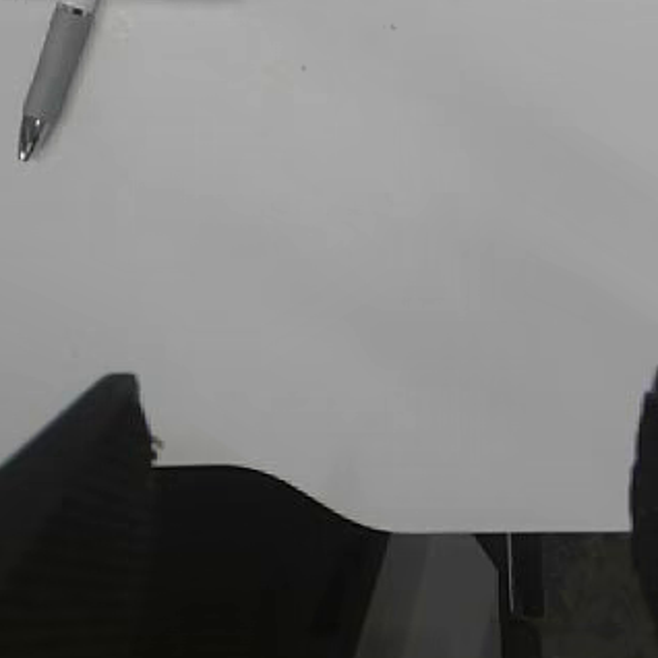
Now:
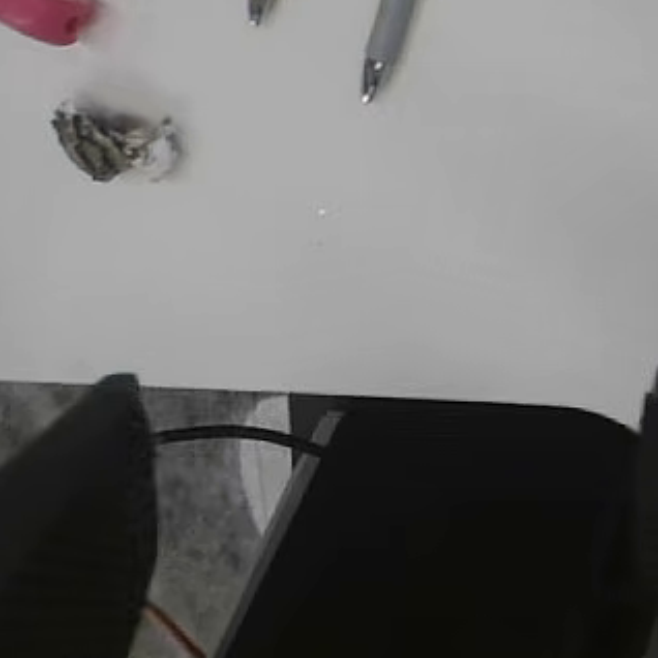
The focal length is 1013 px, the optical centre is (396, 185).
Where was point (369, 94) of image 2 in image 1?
[26, 152]
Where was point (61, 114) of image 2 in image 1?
out of view
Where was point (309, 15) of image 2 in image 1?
out of view
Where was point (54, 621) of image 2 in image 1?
on the gripper
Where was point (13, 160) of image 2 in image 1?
out of view
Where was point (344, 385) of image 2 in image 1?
out of view
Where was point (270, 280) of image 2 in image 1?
out of view
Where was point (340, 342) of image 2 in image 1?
out of view
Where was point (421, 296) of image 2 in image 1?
[81, 365]
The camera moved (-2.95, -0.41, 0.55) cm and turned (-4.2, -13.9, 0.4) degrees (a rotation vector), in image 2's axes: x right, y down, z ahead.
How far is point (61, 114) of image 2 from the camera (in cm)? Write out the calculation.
Same point in image 1: out of view, so can't triangulate
Estimated depth ~ 40.6 cm
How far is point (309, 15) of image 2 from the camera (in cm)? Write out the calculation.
Same point in image 1: out of view, so can't triangulate
Estimated depth ~ 37.5 cm
